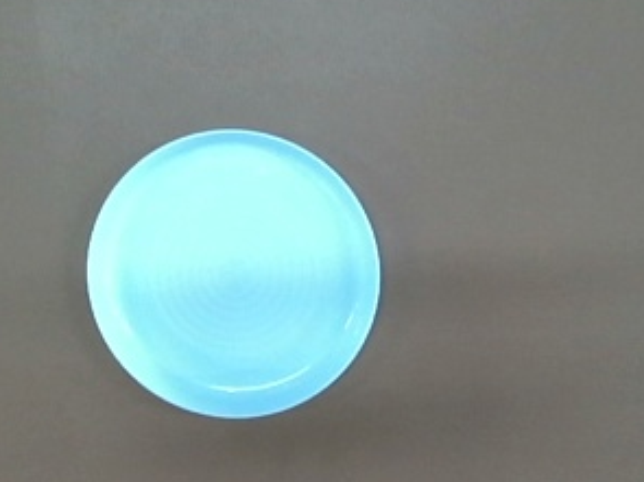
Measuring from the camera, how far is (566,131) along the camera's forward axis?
542mm

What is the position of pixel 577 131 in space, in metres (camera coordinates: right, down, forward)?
(0.158, -0.066, 0.542)

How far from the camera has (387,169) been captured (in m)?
0.542

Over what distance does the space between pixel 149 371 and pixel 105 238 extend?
91 mm

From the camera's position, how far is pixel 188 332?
21.57 inches

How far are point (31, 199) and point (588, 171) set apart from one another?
352 millimetres

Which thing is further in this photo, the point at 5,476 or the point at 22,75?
the point at 5,476

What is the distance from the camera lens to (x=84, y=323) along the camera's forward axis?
1.805ft

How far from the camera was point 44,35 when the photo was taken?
0.525 metres

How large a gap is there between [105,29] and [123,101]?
4.3 cm

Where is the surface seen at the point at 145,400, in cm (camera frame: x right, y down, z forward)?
(-11.9, 10.7, 55.8)

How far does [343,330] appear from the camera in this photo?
0.545 m

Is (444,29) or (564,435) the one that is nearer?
(444,29)

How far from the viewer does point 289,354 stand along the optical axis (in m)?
0.551

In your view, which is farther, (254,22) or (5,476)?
(5,476)

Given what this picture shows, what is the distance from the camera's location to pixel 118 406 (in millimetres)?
559

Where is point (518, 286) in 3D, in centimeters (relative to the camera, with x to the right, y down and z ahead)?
(12.8, 3.1, 55.5)

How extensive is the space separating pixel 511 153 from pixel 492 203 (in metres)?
0.033

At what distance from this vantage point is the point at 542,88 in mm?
538

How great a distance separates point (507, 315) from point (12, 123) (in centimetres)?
33.8

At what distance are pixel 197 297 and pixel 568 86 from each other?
0.872ft
